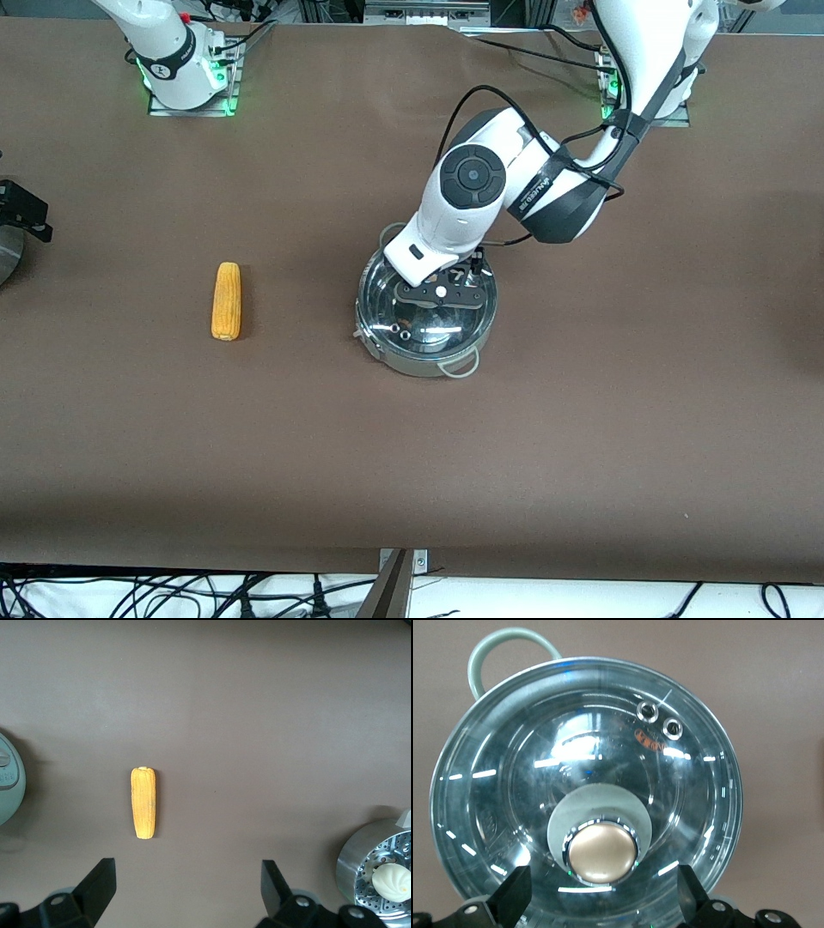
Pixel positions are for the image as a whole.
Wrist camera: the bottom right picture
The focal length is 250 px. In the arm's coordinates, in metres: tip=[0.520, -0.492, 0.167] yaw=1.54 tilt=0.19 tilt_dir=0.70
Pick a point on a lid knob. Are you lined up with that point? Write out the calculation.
Lid knob: pixel (600, 852)
Where the gripper would land: (604, 870)
Gap right in the picture ~ -0.003 m
Gap up in the picture ~ 0.021 m
Picture right, in the arm's axes = (cos(yaw), sin(yaw)) = (cos(1.54), sin(1.54)) = (0.031, 1.000)
Picture up, in the arm's axes = (-sin(yaw), cos(yaw)) = (-1.000, 0.031)
Move = gap right * picture right + gap up * picture up = -0.003 * (0.031, 1.000) + 0.021 * (-1.000, 0.031) = (-0.021, -0.002) m
Target = tip + move = (0.520, -0.492) + (-0.021, -0.002) = (0.499, -0.494) m
Length of the move = sqrt((-0.021)**2 + (-0.002)**2) = 0.021 m
Lined up (within 0.02 m)? 0.021 >= 0.02, so no
